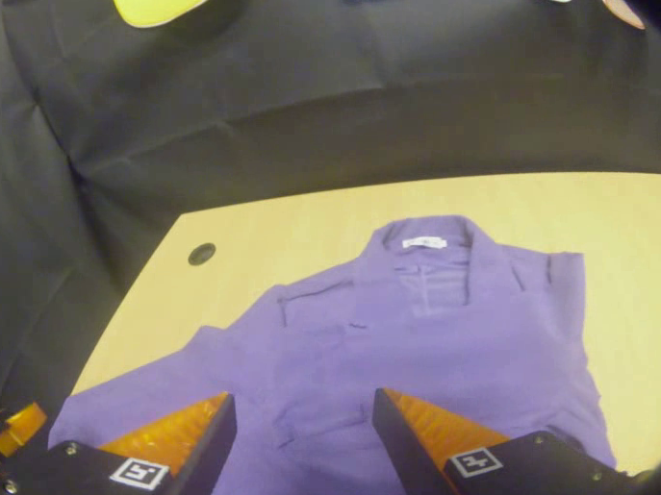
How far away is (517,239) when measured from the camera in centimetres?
36.1

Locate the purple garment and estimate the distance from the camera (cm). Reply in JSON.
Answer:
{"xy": [410, 336], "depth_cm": 27.9}

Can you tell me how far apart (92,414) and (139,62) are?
0.636 metres

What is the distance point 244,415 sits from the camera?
0.245 m

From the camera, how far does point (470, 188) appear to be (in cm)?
46.7

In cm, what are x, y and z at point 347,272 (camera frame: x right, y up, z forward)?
(2.2, -3.5, 38.3)

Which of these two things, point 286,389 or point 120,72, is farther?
point 120,72

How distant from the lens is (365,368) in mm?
265

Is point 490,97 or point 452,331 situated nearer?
point 452,331

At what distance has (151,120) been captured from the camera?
1.541 feet

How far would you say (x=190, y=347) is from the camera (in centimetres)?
33.9

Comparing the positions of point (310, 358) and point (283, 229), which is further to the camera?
point (283, 229)

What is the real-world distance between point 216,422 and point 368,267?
28.0 cm

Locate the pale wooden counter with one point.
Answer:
(650, 288)

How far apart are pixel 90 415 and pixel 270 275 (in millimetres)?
350

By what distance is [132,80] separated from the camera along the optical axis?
1.299 feet

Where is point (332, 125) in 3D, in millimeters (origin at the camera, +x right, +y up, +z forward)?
(7, 221, 459)

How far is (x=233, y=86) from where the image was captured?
1.378 ft

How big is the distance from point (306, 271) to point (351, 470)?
0.953ft
